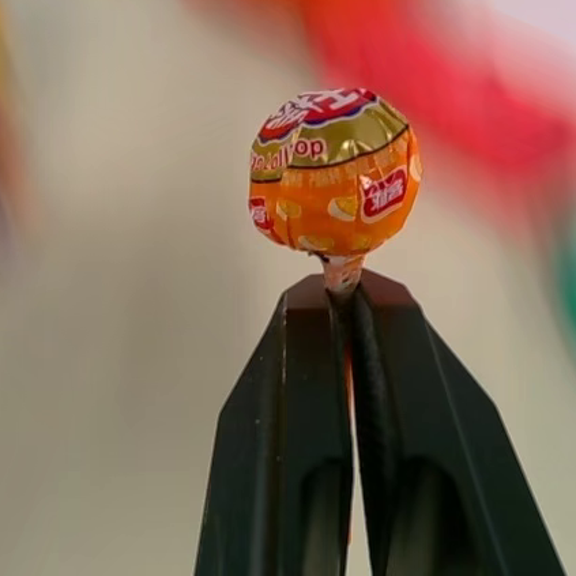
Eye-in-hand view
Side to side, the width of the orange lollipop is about 28mm.
